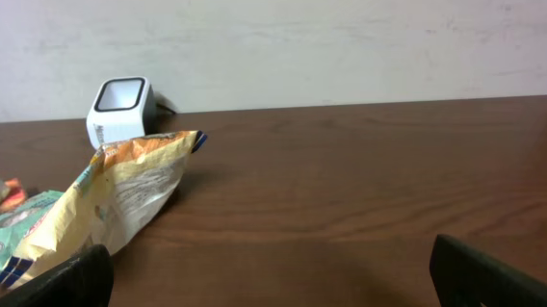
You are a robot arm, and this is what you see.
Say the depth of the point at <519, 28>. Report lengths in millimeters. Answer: 541mm
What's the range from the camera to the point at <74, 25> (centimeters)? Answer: 52.0cm
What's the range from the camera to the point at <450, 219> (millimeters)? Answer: 338mm
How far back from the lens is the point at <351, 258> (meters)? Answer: 0.301m
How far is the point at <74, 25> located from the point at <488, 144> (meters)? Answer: 0.689m
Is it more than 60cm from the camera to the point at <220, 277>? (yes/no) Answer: no
